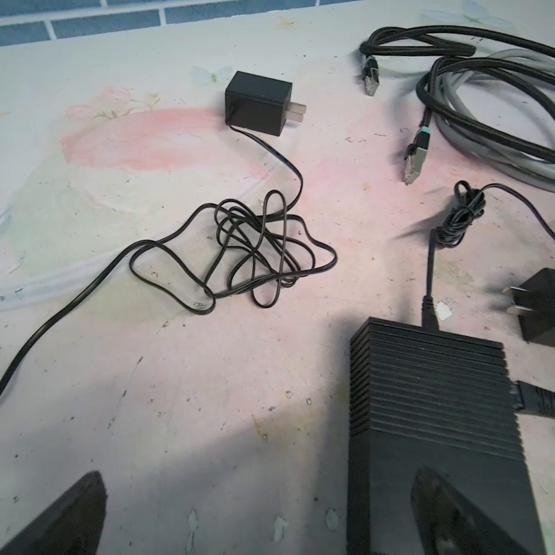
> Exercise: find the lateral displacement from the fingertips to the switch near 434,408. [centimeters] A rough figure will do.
About 8cm right, I think.
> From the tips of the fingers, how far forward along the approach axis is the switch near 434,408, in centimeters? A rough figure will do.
Close to 4cm.
